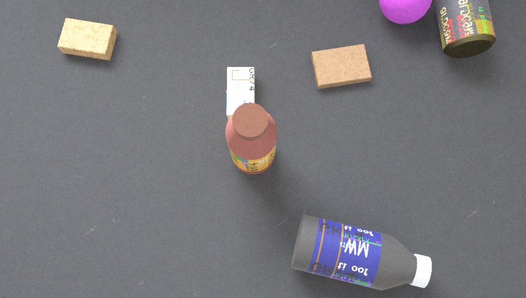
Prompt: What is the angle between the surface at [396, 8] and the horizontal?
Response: 64°

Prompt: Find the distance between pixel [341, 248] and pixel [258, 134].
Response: 14 cm

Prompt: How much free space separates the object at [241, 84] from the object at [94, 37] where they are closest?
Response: 14 cm

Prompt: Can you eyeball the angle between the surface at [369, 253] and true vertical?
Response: 84°

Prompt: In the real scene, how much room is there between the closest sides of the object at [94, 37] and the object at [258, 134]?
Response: 17 cm

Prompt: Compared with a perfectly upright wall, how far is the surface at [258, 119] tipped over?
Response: 90°

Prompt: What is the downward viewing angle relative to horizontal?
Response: 77°

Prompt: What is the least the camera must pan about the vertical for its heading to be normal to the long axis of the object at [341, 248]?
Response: 14°

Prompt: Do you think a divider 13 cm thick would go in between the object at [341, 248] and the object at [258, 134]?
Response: Nope

